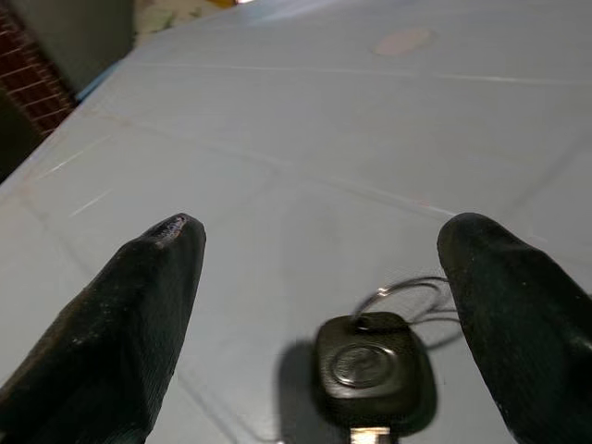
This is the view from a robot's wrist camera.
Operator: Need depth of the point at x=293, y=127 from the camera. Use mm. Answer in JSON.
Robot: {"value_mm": 262}
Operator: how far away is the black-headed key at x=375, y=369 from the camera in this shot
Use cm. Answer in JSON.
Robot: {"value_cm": 11.2}
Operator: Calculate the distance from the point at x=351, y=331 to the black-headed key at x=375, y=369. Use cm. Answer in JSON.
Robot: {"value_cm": 1.5}
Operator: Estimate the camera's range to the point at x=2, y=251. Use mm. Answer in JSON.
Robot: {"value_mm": 263}
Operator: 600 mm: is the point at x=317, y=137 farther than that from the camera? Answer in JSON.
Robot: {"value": false}
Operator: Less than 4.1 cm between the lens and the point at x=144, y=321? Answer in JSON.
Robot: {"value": false}
